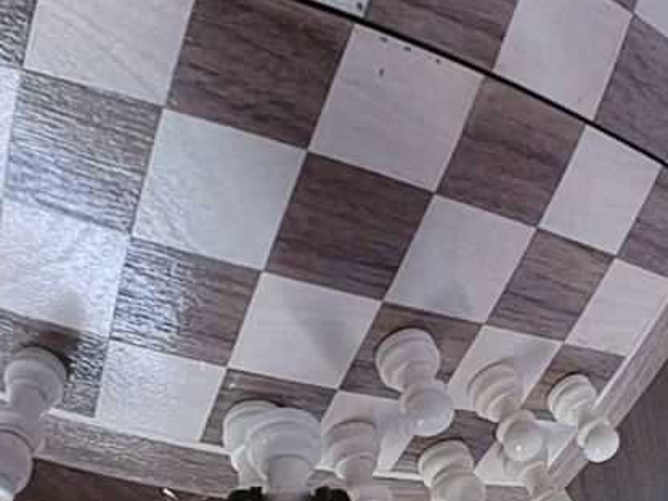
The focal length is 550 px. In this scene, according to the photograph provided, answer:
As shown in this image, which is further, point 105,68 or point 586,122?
point 586,122

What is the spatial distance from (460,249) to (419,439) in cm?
6.5

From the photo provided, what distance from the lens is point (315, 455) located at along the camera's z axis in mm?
102

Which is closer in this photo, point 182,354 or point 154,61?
point 154,61

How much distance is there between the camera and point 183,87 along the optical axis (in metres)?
0.100

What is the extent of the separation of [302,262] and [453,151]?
0.042 m

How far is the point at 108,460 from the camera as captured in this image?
14.5 centimetres

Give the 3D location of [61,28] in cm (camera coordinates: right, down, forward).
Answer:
(-5.2, -4.3, 9.0)

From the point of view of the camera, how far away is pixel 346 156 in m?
0.113

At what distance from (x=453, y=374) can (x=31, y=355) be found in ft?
0.369

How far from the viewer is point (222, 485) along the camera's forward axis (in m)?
0.157

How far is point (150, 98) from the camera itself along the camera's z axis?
3.94 inches

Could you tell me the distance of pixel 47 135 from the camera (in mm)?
99

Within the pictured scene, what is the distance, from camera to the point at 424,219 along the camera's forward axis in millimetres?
123

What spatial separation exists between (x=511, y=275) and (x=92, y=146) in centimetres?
10.4

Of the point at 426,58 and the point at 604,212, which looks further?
the point at 604,212

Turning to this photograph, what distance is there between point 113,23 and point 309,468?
3.66 inches

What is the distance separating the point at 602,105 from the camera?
0.118 m

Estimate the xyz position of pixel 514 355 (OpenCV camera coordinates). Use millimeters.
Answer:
(52, 30, 150)

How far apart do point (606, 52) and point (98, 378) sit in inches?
5.88

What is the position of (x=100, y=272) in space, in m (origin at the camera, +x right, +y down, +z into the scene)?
(-0.053, 0.005, 0.116)
